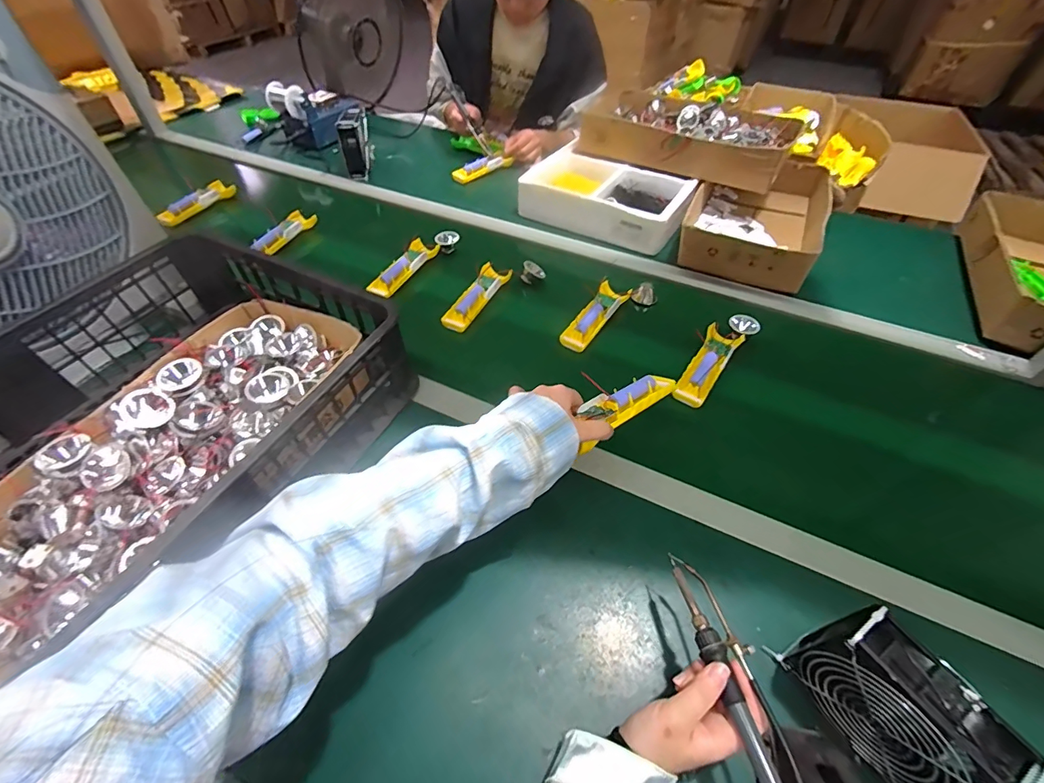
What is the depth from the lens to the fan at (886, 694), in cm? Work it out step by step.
Edges: (763, 647), (1043, 780)
True size parallel to the image plane: about 24.4 cm
Apparent size = sqrt((1043 - 763)^2 + (780 - 647)^2) = 310 px
Focal length: about 450 px
Distance from the camera = focal length * true size / apparent size = 450 * 24.4 / 310 = 35.4 cm
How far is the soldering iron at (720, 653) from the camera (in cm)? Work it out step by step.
Edges: (670, 554), (773, 782)
True size parallel to the image plane: about 19.2 cm
Apparent size = sqrt((773 - 670)^2 + (782 - 554)^2) = 250 px
Distance from the camera = focal length * true size / apparent size = 450 * 19.2 / 250 = 34.6 cm
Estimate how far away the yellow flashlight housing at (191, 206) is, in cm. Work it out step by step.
Edges: (159, 223), (234, 185)
True size parallel to the image plane: about 18.1 cm
Apparent size = sqrt((234 - 159)^2 + (223 - 185)^2) = 84 px
Distance from the camera = focal length * true size / apparent size = 450 * 18.1 / 84 = 97.0 cm
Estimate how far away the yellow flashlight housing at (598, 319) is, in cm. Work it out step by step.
Edges: (614, 291), (569, 349)
True size parallel to the image plane: about 12.0 cm
Apparent size = sqrt((614 - 569)^2 + (349 - 291)^2) = 73 px
Distance from the camera = focal length * true size / apparent size = 450 * 12.0 / 73 = 74.0 cm
